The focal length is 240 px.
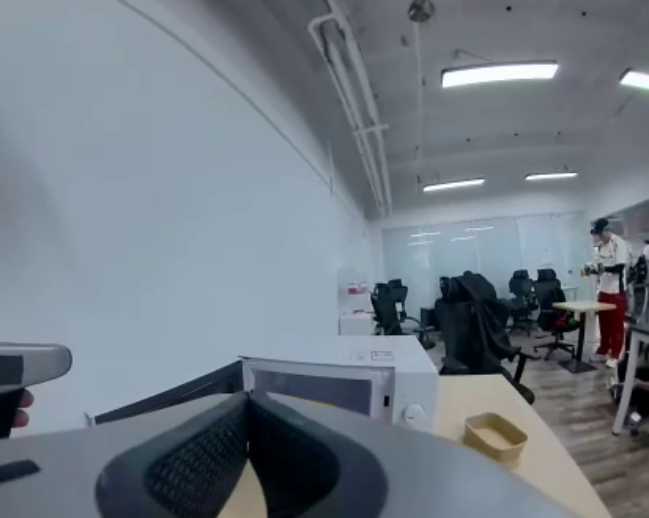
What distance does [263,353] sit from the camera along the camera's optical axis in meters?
0.520

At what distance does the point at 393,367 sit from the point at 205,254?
0.592 meters

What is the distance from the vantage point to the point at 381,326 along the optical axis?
2445mm

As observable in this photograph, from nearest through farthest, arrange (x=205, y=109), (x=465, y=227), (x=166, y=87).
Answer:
(x=166, y=87) < (x=205, y=109) < (x=465, y=227)

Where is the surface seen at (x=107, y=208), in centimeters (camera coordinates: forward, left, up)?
(37.1, 45.7, 12.1)

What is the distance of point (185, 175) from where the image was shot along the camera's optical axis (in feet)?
1.995

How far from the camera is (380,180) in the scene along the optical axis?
12.141ft

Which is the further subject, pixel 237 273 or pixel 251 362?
pixel 237 273

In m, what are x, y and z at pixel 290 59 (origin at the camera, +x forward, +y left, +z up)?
(1.772, 0.187, 1.767)

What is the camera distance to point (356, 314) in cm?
215.8

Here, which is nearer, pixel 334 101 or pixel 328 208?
pixel 328 208

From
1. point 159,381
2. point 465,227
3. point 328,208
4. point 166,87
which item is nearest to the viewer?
point 159,381

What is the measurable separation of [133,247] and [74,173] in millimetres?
212

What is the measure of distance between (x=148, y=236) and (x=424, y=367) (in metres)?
0.665

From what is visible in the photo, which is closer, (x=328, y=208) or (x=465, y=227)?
(x=328, y=208)

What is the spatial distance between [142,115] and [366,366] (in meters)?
0.816

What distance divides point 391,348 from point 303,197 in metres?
1.230

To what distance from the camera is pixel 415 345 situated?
1.857ft

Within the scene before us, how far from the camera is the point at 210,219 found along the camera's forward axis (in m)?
0.706

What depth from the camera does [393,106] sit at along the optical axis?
10.126 ft

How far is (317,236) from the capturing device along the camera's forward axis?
176.9 centimetres

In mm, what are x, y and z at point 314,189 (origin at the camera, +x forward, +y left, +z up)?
(1828, 66, 534)

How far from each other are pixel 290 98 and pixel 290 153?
0.557m
